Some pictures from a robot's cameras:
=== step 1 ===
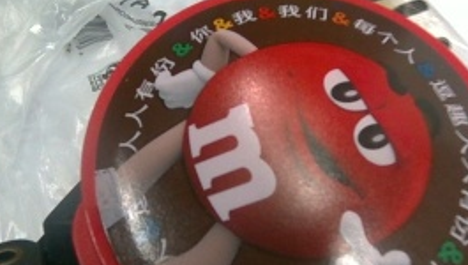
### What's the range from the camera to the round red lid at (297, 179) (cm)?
4.9 centimeters, roughly.

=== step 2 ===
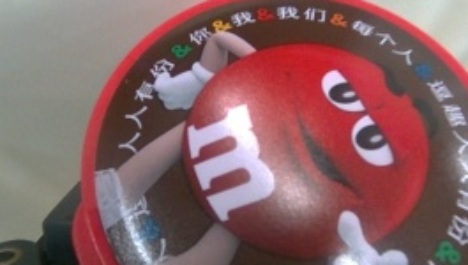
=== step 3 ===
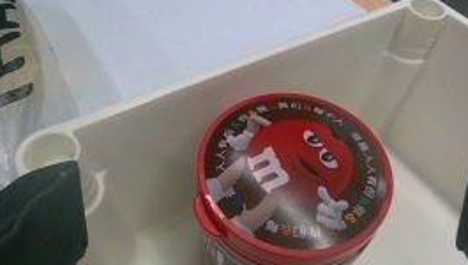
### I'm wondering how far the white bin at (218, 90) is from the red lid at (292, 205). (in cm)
Around 5.6 centimeters, point to point.

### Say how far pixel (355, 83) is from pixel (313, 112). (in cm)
approx 7.2 centimeters

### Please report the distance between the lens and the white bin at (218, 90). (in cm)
The white bin at (218, 90) sits about 14.8 centimeters away.

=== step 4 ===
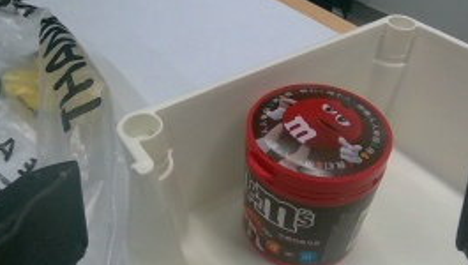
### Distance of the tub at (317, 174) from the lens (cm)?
It's about 15.0 centimeters away.

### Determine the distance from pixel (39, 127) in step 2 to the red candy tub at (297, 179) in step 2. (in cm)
My estimate is 6.7 centimeters.

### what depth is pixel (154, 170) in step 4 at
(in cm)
Its depth is about 14.5 centimeters.

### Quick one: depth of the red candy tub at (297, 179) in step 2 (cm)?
It's 5.0 centimeters away.

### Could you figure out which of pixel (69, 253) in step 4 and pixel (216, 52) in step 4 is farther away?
Pixel (216, 52) in step 4 is further.

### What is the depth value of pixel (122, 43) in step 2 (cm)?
8.2 centimeters, roughly.

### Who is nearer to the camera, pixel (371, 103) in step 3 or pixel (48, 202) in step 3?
Pixel (48, 202) in step 3 sits closer.

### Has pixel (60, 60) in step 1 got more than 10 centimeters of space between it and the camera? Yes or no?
Yes

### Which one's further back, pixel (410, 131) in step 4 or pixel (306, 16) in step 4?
That would be pixel (306, 16) in step 4.

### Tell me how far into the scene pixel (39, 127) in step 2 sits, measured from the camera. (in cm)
Its depth is about 9.0 centimeters.

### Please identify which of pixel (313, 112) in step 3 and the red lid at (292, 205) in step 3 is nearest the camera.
The red lid at (292, 205) in step 3 is closest.

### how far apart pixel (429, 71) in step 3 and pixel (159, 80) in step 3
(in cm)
approx 16.0 centimeters

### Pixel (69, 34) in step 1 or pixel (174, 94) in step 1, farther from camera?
It would be pixel (69, 34) in step 1.

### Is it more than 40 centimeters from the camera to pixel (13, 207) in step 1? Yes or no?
No

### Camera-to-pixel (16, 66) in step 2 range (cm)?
I'd say 7.4 centimeters.

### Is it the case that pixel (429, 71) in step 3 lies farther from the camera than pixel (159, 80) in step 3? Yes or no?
No

